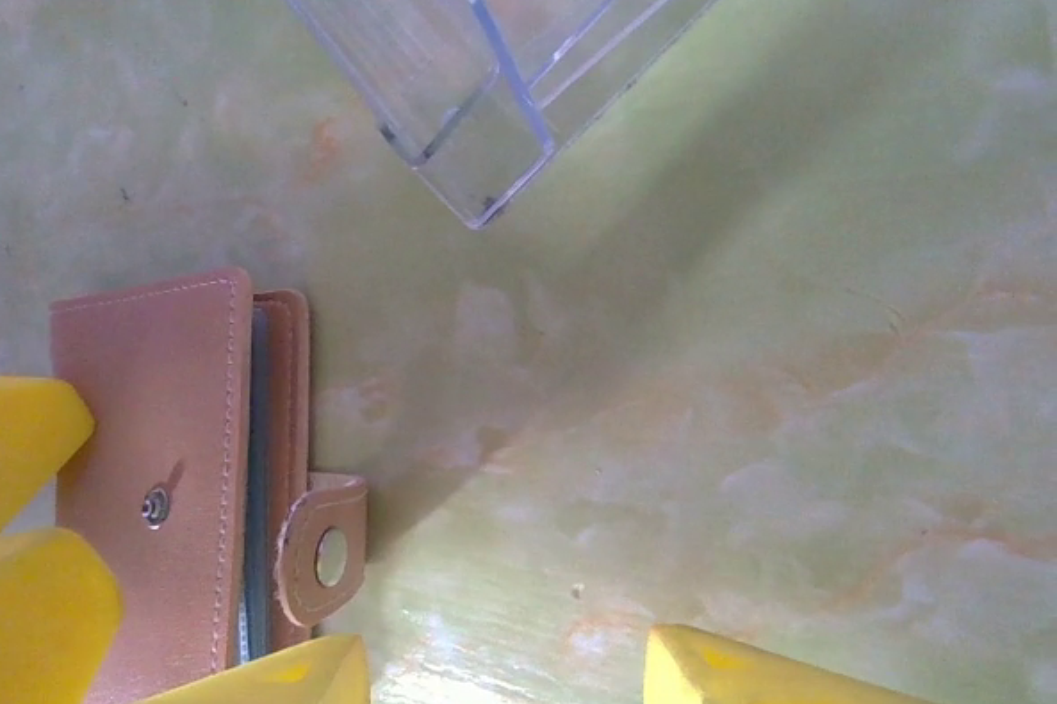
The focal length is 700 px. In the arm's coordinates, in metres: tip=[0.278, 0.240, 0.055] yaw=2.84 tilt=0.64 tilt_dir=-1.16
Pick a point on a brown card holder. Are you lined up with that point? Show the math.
Brown card holder: at (159, 359)
Where the gripper would land if lowered straight down: (600, 590)
Offset right in the picture ≈ -0.099 m
Offset up in the picture ≈ 0.049 m
Picture right, in the arm's axes = (cos(yaw), sin(yaw)) = (cos(2.84), sin(2.84)) = (-0.955, 0.297)
Picture up, in the arm's axes = (-sin(yaw), cos(yaw)) = (-0.297, -0.955)
Move = offset right · picture right + offset up · picture up = -0.099 · (-0.955, 0.297) + 0.049 · (-0.297, -0.955) = (0.080, -0.076) m
Target = tip + move = (0.278, 0.240) + (0.080, -0.076) = (0.358, 0.164) m
Distance to move = √(0.080² + (-0.076)²) = 0.110 m
Lined up (within 0.02 m)? 0.110 ≥ 0.02, so no
